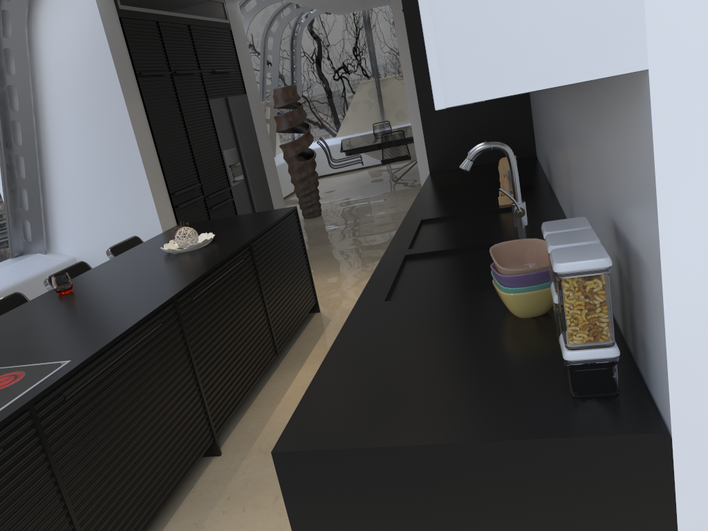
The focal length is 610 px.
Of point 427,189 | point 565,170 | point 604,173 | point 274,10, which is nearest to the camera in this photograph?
point 604,173

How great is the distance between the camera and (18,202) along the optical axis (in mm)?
5559

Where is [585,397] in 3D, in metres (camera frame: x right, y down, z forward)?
(0.50, 0.28, 1.31)

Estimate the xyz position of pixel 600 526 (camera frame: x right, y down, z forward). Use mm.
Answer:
(502, 531, 1248)

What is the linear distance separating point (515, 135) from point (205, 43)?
12.2ft

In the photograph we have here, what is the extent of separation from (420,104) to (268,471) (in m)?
3.01

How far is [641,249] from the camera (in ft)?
3.97

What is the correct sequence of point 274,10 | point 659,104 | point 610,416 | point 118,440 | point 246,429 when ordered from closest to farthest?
point 659,104 < point 610,416 < point 118,440 < point 246,429 < point 274,10

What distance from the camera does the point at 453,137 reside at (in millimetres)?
4714

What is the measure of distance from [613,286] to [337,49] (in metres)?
11.5

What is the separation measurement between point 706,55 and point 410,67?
17.2ft

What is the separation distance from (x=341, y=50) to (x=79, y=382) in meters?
11.2

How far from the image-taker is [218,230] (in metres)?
4.23

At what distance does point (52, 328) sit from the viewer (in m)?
2.69

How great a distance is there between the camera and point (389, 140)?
9.59 m

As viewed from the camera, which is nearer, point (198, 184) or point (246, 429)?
point (246, 429)

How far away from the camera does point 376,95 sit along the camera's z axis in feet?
41.7

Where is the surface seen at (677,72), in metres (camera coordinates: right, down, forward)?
(0.52, -0.31, 0.98)

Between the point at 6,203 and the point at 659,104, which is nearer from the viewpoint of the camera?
the point at 659,104

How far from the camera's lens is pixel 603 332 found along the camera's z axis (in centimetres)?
126

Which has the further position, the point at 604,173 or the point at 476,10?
the point at 604,173

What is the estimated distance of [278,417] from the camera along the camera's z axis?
3299 mm

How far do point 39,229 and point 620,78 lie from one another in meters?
5.55
